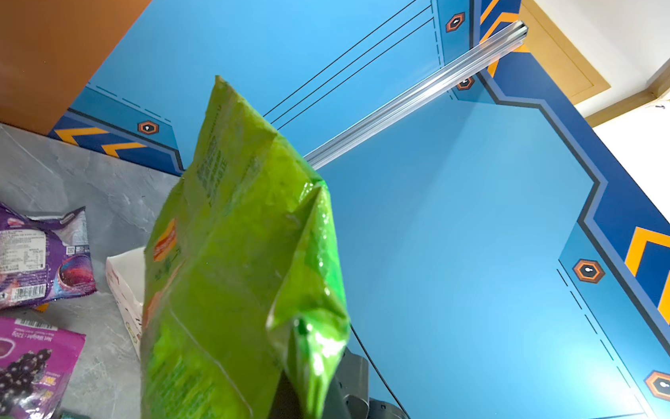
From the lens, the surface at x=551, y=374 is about 0.605 meters away.
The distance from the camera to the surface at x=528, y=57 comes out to 0.710 meters.
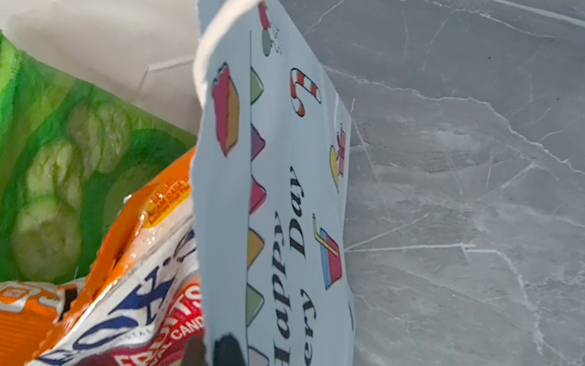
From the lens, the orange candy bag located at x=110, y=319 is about 0.165 meters away.
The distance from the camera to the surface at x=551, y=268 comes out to 0.357 meters.
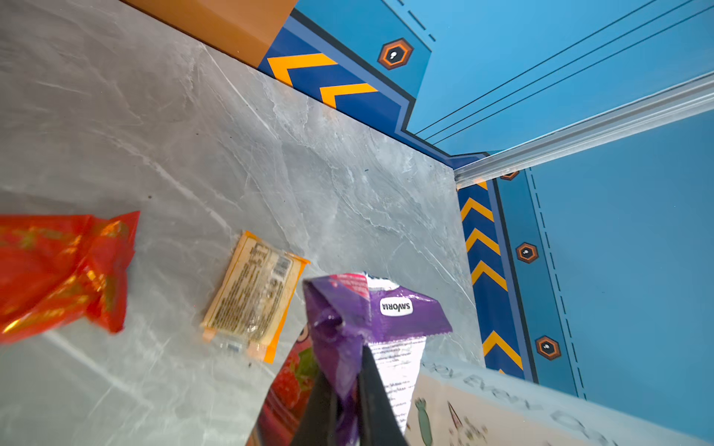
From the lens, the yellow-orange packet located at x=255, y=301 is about 0.241 meters away.
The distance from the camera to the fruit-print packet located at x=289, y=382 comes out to 0.092 meters.
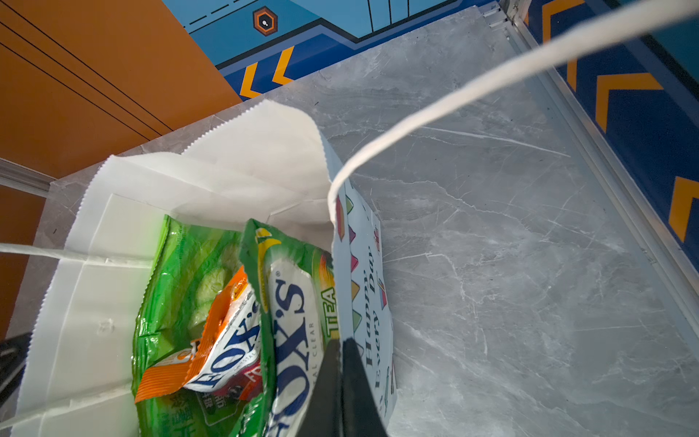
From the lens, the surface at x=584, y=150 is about 0.349 meters away.
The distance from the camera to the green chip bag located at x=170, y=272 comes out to 0.204 meters.
